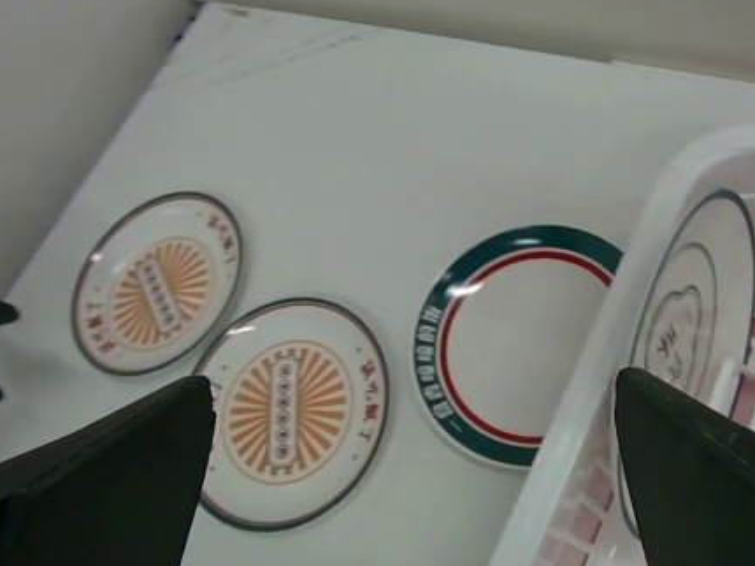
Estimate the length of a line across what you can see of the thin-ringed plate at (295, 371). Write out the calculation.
Actual size: about 17.5 cm
Opposite edges: (289, 300), (298, 524)
Size in pixels = sqrt((298 - 289)^2 + (524 - 300)^2) = 224 px
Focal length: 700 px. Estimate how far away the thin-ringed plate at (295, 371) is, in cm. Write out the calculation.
Depth = focal length * actual size / size in pixels = 700 * 17.5 / 224 = 54.7 cm
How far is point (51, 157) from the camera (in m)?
0.744
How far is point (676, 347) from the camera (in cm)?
35.1
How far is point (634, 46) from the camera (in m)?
0.558
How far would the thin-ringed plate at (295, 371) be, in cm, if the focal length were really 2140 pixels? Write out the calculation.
Depth = focal length * actual size / size in pixels = 2140 * 17.5 / 224 = 167.2 cm
